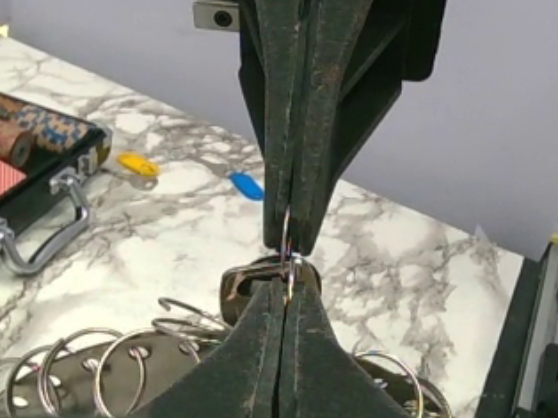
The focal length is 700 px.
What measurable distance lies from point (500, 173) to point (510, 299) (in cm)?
16.5

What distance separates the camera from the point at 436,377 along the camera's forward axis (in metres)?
0.512

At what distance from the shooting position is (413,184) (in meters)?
0.783

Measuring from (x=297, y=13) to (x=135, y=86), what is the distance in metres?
0.761

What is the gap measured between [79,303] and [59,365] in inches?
3.06

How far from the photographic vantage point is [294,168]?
165mm

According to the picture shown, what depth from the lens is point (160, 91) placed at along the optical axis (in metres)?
0.879

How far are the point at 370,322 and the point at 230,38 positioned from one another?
16.08 inches

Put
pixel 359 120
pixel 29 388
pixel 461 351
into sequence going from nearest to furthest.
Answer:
pixel 359 120 < pixel 29 388 < pixel 461 351

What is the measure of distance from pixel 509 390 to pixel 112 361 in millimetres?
293

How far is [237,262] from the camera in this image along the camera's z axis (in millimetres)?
580

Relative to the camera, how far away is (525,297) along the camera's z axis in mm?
637

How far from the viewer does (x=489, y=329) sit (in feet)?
1.905

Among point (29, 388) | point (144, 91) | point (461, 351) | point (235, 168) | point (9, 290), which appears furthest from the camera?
point (144, 91)

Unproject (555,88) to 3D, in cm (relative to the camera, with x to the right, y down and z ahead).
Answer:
(27.6, -12.0, 67.9)

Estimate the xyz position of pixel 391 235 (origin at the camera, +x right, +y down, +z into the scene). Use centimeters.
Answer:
(11.1, 2.6, 67.9)

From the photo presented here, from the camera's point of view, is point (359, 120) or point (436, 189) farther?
point (436, 189)

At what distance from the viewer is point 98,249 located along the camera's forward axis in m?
0.553

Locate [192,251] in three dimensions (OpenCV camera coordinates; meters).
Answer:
(-0.071, 0.035, 0.581)

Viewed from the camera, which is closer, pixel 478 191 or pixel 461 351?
pixel 461 351

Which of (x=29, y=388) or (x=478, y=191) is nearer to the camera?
(x=29, y=388)

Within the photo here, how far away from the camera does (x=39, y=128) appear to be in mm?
616

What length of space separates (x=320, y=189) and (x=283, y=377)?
0.077 m
